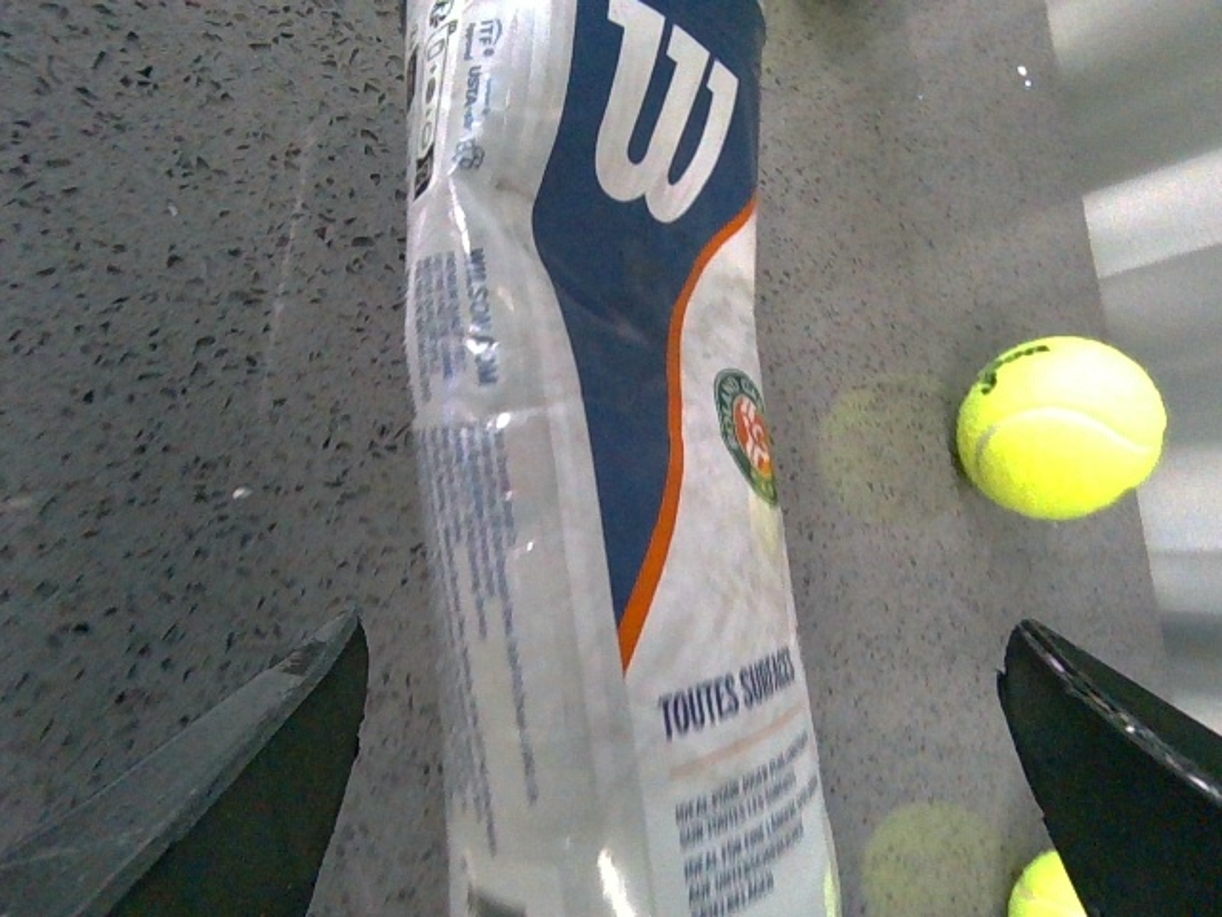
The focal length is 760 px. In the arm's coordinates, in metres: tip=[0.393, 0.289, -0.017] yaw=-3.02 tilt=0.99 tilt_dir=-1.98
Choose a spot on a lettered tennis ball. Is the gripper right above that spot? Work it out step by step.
Lettered tennis ball: pixel (1062, 419)
Where the gripper would land: (631, 640)
Offset right in the image ~ 0.200 m
Offset up in the image ~ 0.083 m
Image right, in the arm's axes = (cos(yaw), sin(yaw)) = (cos(-3.02), sin(-3.02)) = (-0.993, -0.121)
Image up, in the arm's axes = (-sin(yaw), cos(yaw)) = (0.121, -0.993)
Move = offset right * image right + offset up * image up = 0.200 * (-0.993, -0.121) + 0.083 * (0.121, -0.993) = (-0.189, -0.107) m
Goal = tip + move = (0.393, 0.289) + (-0.189, -0.107) = (0.204, 0.182) m
Length of the move = sqrt((-0.189)**2 + (-0.107)**2) = 0.217 m
Lined up (within 0.02 m)? 0.217 >= 0.02, so no
